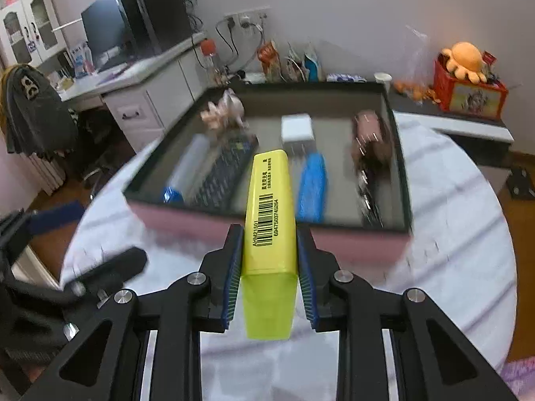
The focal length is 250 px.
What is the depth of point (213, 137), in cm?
36.6
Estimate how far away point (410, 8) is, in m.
0.73
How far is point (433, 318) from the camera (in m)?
0.05
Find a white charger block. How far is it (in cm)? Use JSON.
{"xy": [297, 132], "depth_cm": 29.6}
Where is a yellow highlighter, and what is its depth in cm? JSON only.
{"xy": [270, 269], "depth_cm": 10.0}
